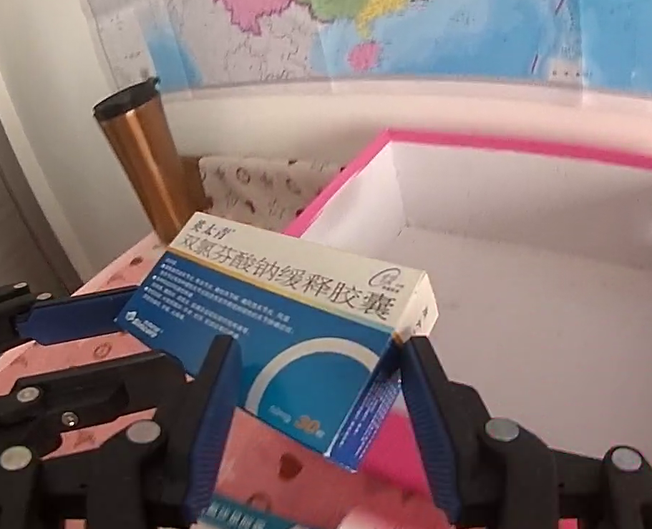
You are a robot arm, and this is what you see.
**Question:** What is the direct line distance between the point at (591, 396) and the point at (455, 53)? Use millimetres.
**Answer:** roughly 283 mm

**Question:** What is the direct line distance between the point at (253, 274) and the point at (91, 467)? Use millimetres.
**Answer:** roughly 86 mm

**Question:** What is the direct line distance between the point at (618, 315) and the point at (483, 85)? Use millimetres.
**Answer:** roughly 216 mm

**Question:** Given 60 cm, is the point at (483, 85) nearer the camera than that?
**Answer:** yes

